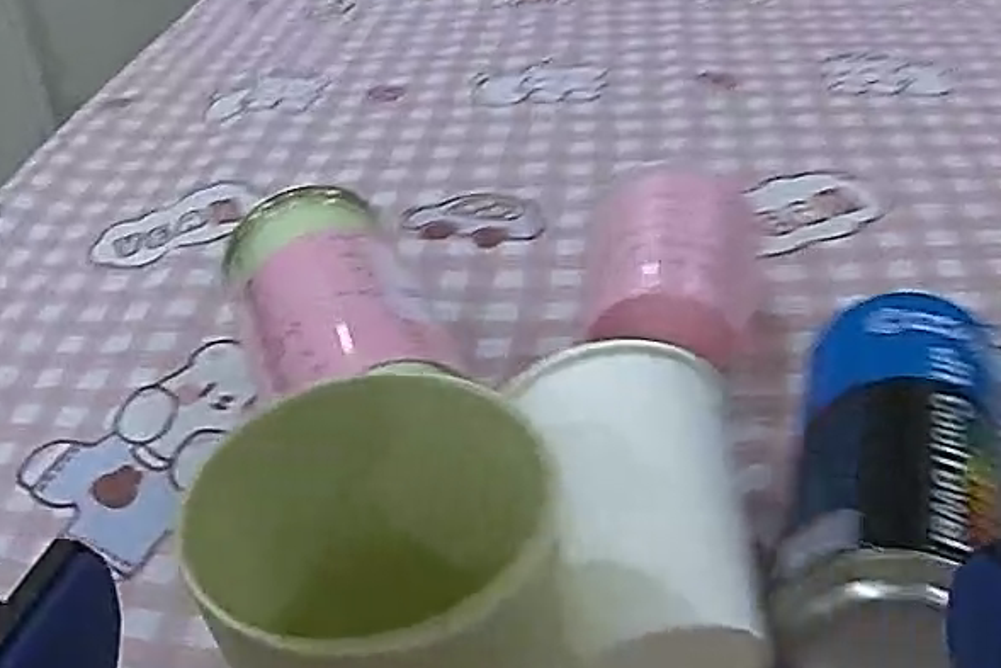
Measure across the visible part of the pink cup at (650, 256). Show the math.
Physical span ≈ 6.2 cm
Endpoints: (590, 243), (756, 280)
Span in pixels = √((756 − 590)² + (280 − 243)²) = 170 px
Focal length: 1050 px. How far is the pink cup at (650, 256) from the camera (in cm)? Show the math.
Depth = focal length × physical span / span in pixels = 1050 × 6.2 / 170 = 38.3 cm
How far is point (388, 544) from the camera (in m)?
0.250
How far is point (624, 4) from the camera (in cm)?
74.0
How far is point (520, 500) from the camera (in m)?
0.224
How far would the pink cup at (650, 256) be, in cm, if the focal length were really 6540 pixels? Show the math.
Depth = focal length × physical span / span in pixels = 6540 × 6.2 / 170 = 238.5 cm
